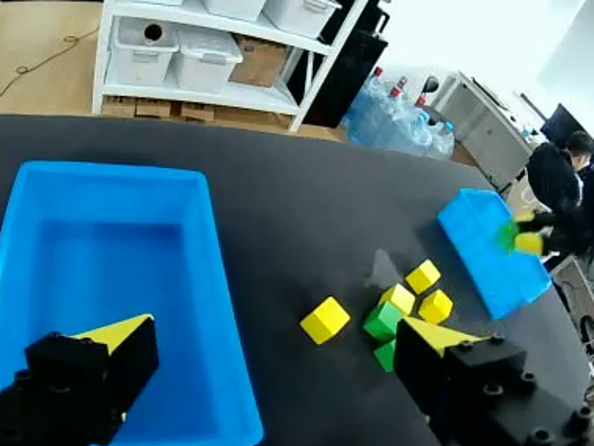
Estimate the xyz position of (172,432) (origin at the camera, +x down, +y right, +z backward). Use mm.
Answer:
(164, -92, -204)

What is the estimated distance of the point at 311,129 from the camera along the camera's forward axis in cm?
196.2

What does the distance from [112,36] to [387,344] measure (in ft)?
4.964

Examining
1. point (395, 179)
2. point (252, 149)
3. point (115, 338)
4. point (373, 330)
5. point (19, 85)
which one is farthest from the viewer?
point (19, 85)

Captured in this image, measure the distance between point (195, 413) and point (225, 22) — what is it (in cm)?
139.4

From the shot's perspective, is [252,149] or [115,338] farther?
[252,149]

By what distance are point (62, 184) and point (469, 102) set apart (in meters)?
3.135

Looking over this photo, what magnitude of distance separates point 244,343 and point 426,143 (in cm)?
175.8

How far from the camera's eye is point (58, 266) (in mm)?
234

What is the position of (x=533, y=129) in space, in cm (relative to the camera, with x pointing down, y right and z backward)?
(-66.6, 181.9, -197.6)

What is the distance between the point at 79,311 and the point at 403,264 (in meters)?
0.396

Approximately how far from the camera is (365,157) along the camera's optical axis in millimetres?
582

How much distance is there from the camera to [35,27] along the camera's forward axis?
4.588 feet

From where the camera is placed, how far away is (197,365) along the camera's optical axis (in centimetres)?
24.8

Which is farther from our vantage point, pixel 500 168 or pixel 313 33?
pixel 500 168

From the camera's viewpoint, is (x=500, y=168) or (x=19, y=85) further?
(x=500, y=168)

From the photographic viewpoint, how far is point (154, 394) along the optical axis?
0.216 metres

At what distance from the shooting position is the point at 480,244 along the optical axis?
1.584 feet

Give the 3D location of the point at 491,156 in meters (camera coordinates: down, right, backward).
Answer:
(-0.572, 1.775, -2.597)

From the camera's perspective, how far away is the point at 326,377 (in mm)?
294

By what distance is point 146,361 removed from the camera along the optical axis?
101 millimetres

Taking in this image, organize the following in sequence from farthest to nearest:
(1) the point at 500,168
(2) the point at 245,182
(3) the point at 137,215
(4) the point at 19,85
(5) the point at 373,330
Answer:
(1) the point at 500,168, (4) the point at 19,85, (2) the point at 245,182, (5) the point at 373,330, (3) the point at 137,215

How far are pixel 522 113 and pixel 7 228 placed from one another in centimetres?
334.9
